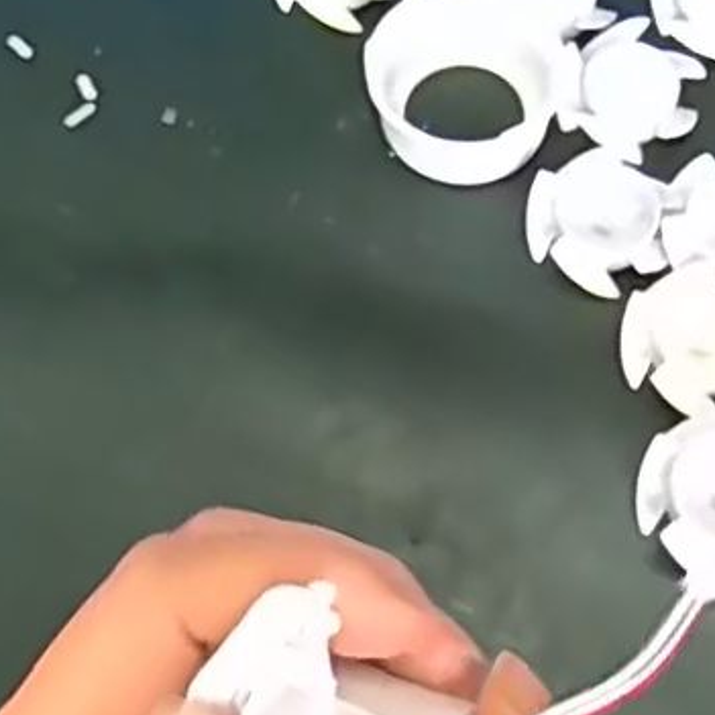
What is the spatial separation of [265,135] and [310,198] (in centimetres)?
2.6

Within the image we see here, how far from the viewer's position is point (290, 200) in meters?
0.329

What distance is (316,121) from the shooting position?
34.0 centimetres

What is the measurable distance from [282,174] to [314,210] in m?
0.016

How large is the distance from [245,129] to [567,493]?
14.1 centimetres

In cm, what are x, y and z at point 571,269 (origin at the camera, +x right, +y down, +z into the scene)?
(5.8, -2.4, 31.3)

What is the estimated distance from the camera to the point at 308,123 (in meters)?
0.340

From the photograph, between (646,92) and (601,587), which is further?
(646,92)

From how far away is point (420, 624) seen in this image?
0.594ft

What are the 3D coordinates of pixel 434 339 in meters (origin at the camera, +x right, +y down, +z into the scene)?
(0.020, -0.005, 0.307)

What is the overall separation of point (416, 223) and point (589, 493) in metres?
0.089

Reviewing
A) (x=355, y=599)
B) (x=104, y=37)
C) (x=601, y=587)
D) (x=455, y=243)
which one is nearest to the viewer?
(x=355, y=599)

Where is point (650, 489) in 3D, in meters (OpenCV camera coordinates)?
(0.072, 0.033, 0.284)

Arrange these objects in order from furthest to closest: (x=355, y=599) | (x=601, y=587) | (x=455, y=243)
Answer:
(x=455, y=243), (x=601, y=587), (x=355, y=599)

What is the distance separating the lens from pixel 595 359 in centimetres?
30.4

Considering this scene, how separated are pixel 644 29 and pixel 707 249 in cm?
7.3

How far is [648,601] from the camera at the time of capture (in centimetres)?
28.4

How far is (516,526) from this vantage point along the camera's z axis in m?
0.292

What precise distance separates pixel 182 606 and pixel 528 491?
145 millimetres

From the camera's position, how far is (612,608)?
0.937 ft

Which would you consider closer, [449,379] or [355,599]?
[355,599]

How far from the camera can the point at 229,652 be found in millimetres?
160

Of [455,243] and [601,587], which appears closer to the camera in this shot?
[601,587]
